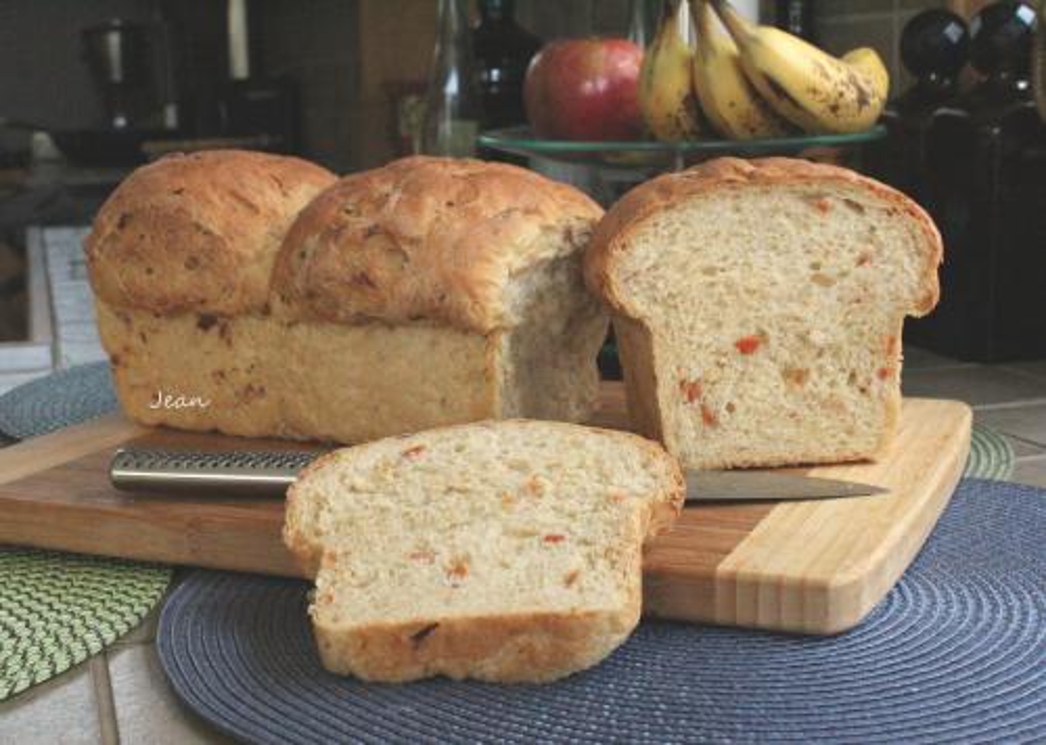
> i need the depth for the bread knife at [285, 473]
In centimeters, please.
93.1
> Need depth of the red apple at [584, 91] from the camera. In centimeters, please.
127.4
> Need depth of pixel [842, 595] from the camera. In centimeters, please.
82.2
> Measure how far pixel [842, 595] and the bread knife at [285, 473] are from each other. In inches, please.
9.8
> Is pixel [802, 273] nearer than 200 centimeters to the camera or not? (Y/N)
Y
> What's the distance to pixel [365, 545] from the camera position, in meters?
0.836
